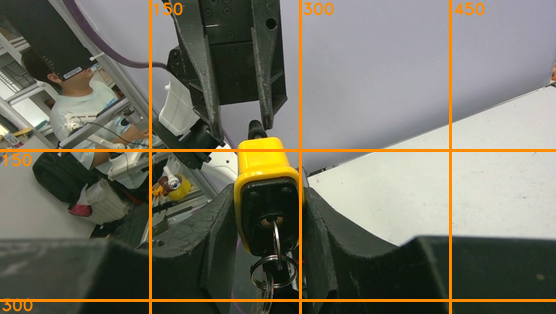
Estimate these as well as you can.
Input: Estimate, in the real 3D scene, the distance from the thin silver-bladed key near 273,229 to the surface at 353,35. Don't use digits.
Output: Sixty-seven centimetres
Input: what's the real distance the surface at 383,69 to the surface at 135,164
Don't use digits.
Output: One hundred thirteen centimetres
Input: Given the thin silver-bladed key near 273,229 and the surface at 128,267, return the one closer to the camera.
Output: The surface at 128,267
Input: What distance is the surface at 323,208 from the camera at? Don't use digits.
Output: Eleven centimetres
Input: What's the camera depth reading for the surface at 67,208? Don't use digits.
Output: Two hundred twenty-eight centimetres
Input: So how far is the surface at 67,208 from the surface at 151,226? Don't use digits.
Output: One hundred eighty-three centimetres
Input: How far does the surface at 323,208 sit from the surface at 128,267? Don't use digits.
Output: Eight centimetres
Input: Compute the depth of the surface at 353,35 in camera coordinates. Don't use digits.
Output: Sixty-seven centimetres
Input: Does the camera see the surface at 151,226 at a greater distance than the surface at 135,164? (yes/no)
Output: No
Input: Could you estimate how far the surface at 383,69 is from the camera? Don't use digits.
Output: Seventy-three centimetres
